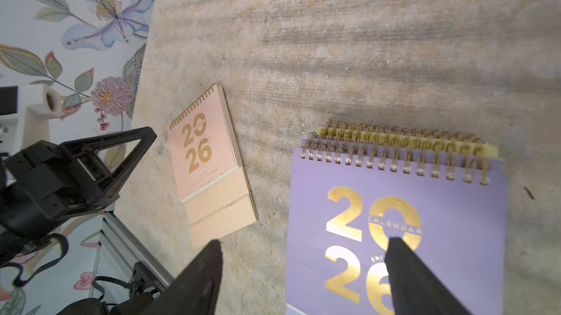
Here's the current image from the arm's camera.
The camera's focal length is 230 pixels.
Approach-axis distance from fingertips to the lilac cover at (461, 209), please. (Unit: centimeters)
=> About 4.2 centimeters, forward only.
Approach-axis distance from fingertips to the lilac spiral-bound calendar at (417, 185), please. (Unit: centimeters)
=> About 5.9 centimeters, forward only.
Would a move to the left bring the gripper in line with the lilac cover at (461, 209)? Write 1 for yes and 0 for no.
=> 0
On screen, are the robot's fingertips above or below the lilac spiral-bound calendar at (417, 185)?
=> In the camera image, the robot's fingertips are below the lilac spiral-bound calendar at (417, 185).
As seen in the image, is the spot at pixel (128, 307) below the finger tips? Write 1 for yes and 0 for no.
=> 1.
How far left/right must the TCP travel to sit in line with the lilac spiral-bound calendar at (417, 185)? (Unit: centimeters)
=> Estimate: 7.8 centimeters right.
